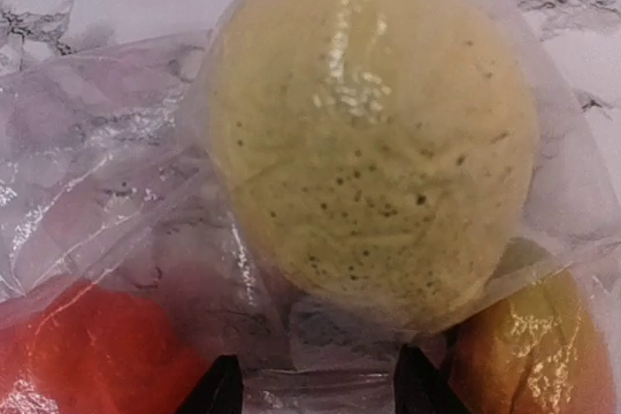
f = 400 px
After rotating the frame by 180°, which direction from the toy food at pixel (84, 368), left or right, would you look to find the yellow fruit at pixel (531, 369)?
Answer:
left
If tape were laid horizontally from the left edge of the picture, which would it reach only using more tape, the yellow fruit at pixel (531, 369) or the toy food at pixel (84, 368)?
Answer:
the yellow fruit
